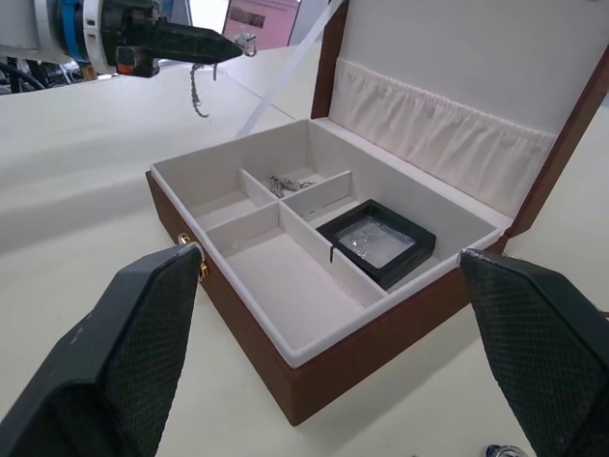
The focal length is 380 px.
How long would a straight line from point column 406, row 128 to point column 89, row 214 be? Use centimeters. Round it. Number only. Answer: 30
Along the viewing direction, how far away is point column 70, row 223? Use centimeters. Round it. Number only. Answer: 34
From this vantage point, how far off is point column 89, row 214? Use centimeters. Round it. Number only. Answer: 35
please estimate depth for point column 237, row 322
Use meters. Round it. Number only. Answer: 0.22
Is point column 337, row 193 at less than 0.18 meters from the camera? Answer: nope
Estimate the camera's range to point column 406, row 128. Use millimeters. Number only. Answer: 310
